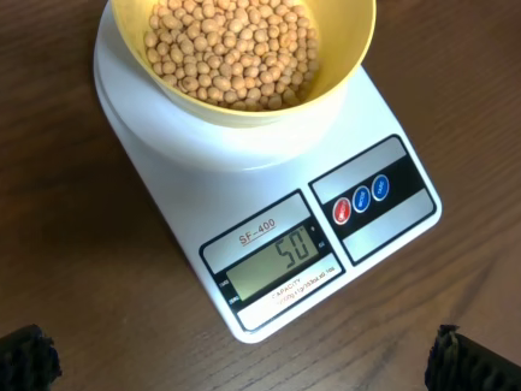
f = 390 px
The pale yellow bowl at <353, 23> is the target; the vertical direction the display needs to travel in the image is up.
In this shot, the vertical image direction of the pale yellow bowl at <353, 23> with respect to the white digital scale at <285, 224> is up.
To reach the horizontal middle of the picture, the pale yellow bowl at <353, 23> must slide left.
